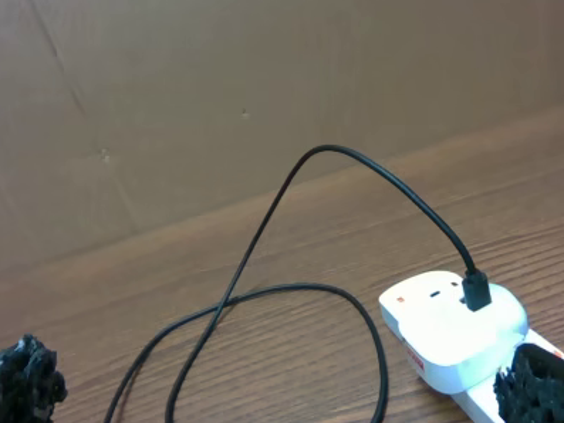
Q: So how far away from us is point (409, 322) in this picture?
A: ~28.7 cm
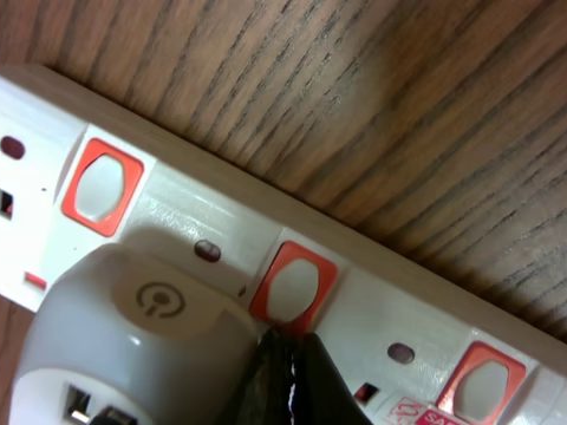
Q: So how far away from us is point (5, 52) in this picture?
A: ~11.6 cm
